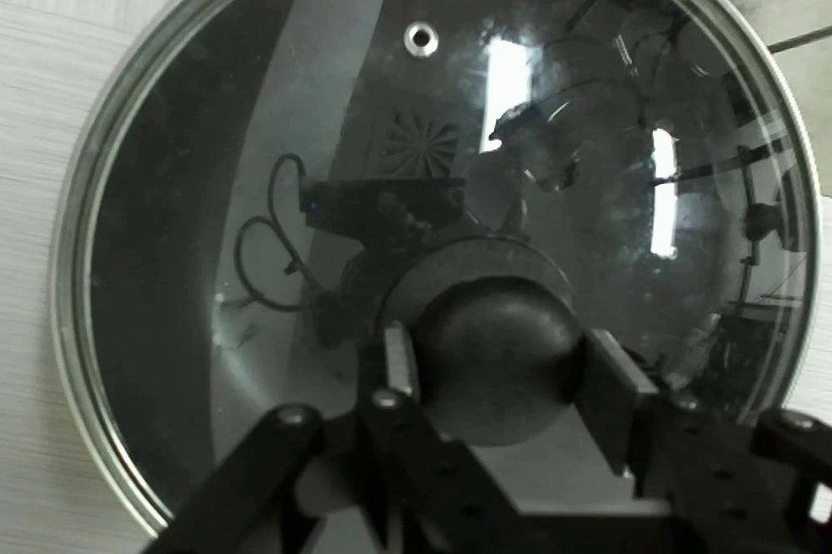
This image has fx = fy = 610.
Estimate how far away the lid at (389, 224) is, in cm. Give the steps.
Real span ≈ 26.3 cm
Edges: (54, 286), (808, 147)
Span in pixels = √((808 − 54)² + (286 − 147)²) = 767 px
Distance from the camera = focal length × real span / span in pixels = 610 × 26.3 / 767 = 20.9 cm
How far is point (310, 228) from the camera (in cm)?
21.4
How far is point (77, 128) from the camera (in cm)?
28.2
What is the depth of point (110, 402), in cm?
21.2
